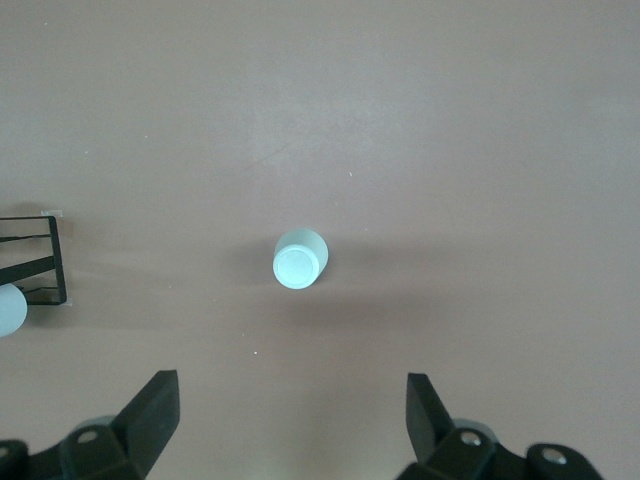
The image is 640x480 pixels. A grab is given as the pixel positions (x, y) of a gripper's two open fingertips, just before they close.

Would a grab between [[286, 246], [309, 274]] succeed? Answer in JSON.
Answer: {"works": false, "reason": "too_narrow"}

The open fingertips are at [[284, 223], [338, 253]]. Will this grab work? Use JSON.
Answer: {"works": false, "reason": "slips"}

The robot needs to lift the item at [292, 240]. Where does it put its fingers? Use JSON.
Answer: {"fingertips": [[270, 247], [327, 271]]}

